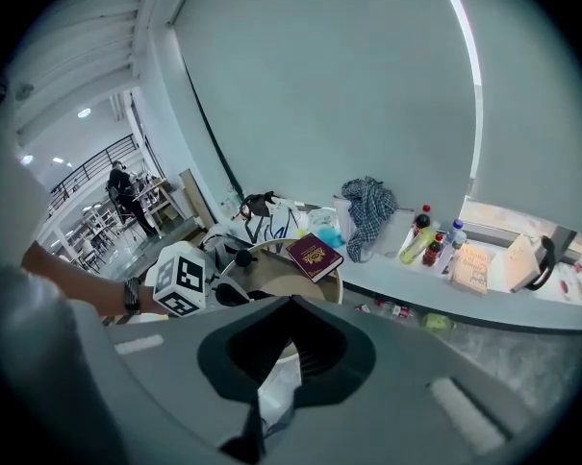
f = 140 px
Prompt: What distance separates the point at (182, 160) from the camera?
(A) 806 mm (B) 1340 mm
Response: B

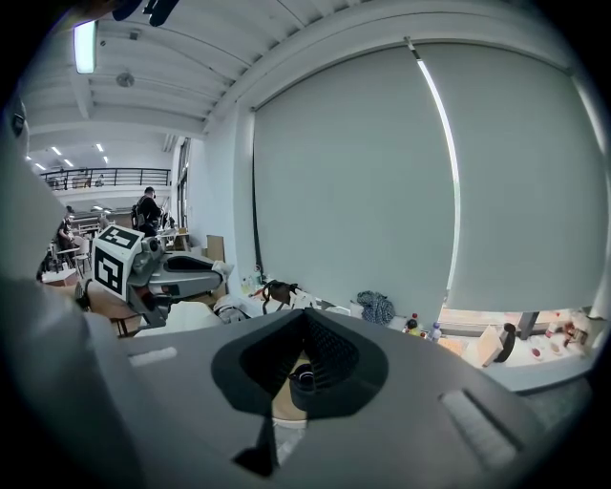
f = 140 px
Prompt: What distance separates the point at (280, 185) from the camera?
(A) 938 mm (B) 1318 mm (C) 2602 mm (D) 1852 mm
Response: B

